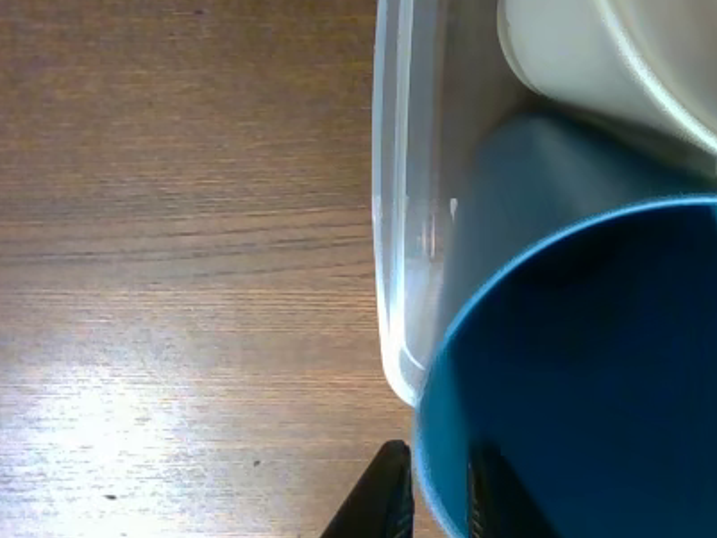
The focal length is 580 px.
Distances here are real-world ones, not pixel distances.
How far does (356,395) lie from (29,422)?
0.183 m

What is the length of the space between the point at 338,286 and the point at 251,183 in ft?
0.208

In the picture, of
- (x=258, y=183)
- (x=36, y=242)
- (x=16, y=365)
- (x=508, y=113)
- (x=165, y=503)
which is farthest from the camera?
(x=165, y=503)

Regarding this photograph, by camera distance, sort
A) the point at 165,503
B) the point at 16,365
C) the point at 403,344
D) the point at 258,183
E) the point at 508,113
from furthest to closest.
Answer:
1. the point at 165,503
2. the point at 16,365
3. the point at 258,183
4. the point at 508,113
5. the point at 403,344

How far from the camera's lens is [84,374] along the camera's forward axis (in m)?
0.329

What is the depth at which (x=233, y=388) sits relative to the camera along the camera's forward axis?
1.050 ft

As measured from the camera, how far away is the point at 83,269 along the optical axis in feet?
1.003

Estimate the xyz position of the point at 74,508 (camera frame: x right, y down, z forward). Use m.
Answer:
(-0.164, 0.141, 0.367)

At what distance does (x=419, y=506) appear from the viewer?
1.092 ft

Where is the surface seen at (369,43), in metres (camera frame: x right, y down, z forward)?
(0.005, -0.095, 0.246)

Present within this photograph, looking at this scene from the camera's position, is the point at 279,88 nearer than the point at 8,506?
Yes

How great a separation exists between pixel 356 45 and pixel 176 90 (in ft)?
0.269

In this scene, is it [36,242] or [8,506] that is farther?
[8,506]

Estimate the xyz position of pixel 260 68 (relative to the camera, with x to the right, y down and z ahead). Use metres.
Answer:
(-0.041, -0.086, 0.257)

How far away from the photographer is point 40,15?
263 millimetres

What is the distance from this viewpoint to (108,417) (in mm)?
338

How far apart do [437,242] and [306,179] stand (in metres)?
0.066

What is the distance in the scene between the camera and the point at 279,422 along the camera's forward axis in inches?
12.76

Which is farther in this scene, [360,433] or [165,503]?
[165,503]

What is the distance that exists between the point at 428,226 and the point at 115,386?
191 millimetres

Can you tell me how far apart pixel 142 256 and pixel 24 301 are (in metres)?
0.069

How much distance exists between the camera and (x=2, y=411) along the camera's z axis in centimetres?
34.7

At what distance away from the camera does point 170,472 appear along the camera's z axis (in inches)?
13.68
